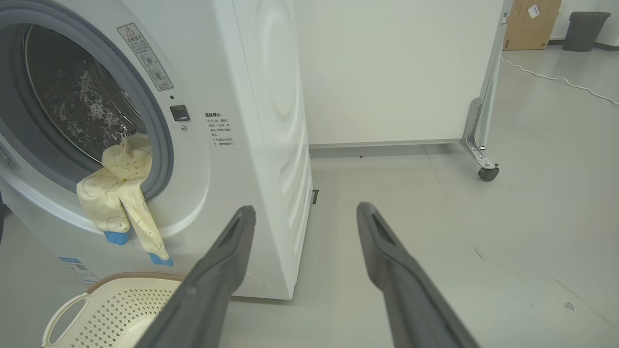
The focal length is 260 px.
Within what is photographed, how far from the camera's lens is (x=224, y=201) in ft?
1.37

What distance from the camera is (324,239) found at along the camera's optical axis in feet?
2.48

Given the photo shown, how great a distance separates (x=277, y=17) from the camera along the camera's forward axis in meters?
0.46

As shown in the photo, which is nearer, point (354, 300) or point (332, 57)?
point (354, 300)

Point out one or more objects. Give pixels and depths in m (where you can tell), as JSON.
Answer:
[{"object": "cardboard box", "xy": [540, 16], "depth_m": 1.927}, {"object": "dark bin", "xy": [590, 29]}]

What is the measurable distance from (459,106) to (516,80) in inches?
44.12

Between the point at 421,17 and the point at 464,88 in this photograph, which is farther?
the point at 464,88

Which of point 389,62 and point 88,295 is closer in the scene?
point 88,295

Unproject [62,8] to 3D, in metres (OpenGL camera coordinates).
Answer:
(-0.297, 0.200, -0.289)

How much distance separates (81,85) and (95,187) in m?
0.21

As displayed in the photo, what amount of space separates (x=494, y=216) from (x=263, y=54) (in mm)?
786

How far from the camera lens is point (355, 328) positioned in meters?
0.54

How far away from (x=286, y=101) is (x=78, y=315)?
62.7 centimetres

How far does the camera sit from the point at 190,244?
497 millimetres

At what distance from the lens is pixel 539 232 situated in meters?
0.69

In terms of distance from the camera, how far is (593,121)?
1122 mm

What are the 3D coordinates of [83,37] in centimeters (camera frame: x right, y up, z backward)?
(-27.9, 16.9, -30.2)

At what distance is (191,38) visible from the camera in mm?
280
